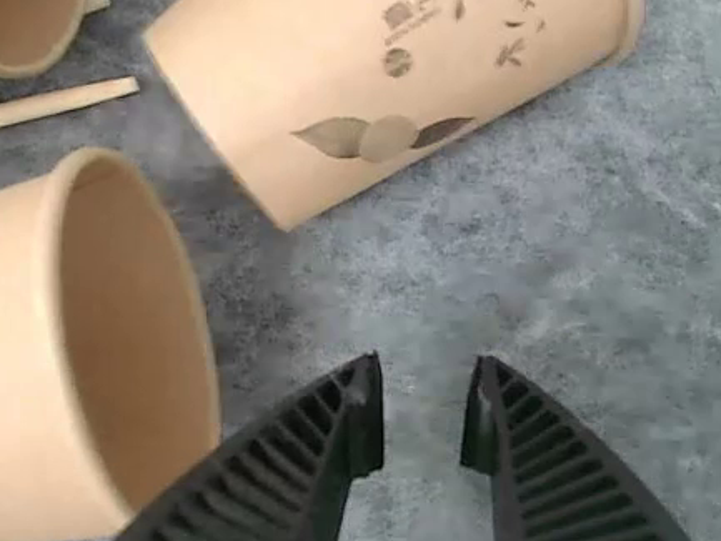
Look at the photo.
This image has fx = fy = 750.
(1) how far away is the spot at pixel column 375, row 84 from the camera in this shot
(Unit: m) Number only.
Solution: 0.145
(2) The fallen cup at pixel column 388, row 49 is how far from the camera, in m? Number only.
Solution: 0.141
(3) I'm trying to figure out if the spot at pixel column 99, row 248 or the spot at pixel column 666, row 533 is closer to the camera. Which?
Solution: spot at pixel column 666, row 533
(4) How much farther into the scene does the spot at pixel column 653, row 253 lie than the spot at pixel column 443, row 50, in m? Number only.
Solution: 0.042
